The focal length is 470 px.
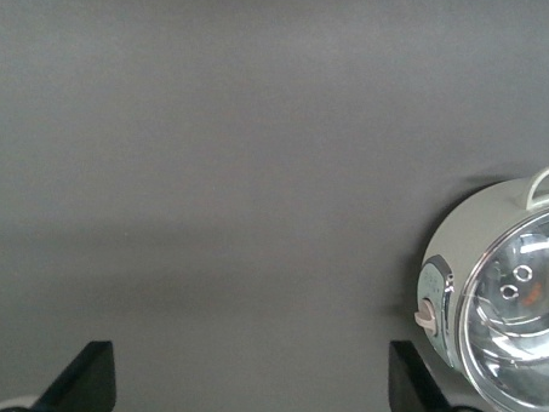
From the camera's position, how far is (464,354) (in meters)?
0.477

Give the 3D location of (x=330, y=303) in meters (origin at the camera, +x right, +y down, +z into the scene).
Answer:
(0.070, 0.123, 0.598)

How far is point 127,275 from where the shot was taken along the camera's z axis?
590mm

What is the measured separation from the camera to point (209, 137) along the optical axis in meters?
0.550

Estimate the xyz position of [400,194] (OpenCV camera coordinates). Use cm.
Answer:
(15.1, -1.4, 56.5)

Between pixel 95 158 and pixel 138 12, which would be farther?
pixel 95 158

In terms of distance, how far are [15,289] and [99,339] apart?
0.125 meters

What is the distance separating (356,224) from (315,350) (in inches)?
6.91

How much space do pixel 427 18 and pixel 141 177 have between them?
37.8 centimetres

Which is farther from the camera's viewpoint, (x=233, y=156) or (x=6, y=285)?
(x=6, y=285)

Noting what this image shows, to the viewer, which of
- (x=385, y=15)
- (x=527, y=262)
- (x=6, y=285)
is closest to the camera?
(x=527, y=262)

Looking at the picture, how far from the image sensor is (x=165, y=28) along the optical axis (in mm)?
522

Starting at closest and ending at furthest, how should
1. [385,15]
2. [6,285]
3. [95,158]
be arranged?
[385,15] → [95,158] → [6,285]

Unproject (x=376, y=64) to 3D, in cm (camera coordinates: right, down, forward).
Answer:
(11.6, -16.1, 53.0)

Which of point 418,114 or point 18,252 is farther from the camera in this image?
point 18,252

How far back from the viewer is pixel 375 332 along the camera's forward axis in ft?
1.990

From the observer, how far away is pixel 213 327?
0.606m

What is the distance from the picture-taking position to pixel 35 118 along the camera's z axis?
54.5 centimetres

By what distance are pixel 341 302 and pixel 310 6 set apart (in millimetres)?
356

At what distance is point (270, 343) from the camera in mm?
610

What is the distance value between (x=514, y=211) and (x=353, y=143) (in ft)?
0.614

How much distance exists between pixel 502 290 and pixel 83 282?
490 mm

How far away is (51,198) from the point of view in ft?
1.862
